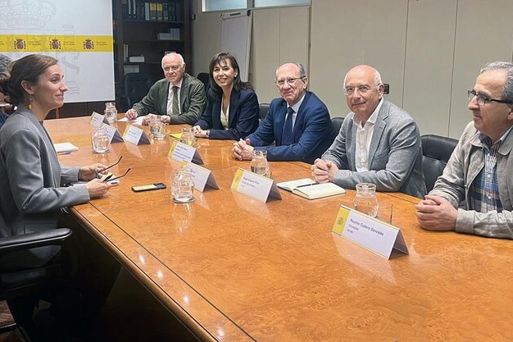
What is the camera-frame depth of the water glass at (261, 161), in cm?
211.3
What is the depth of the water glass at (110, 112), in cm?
380.5
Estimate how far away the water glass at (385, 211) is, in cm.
157.4
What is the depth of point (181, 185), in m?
1.889
